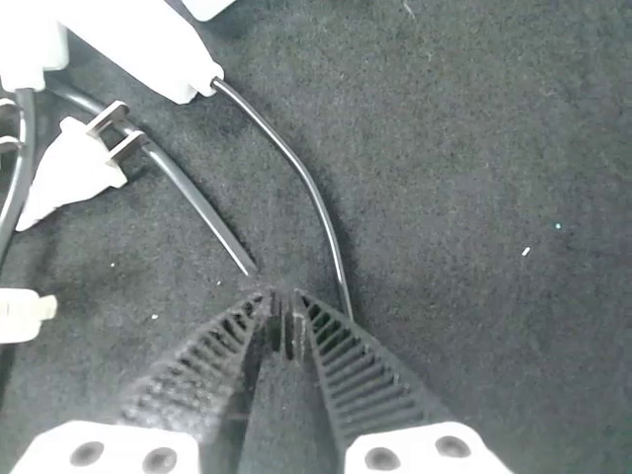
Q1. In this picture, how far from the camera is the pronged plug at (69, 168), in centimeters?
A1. 13.9 cm.

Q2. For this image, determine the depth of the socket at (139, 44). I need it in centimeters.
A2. 13.0 cm.

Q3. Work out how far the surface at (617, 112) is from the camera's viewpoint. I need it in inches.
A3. 5.1 in.

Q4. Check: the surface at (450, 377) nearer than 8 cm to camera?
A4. No.

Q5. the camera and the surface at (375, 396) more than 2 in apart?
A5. Yes.

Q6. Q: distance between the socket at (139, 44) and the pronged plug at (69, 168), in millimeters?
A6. 43 mm.

